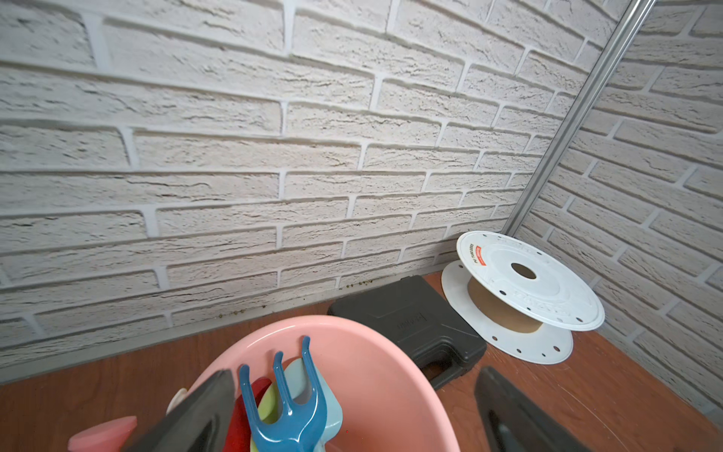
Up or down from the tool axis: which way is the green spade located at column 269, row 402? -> Down.
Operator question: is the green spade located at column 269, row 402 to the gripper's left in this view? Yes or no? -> Yes.
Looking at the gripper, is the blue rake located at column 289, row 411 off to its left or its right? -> Left.
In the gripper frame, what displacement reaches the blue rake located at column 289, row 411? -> 0.064 m to the left, 0.166 m down, 0.083 m forward.
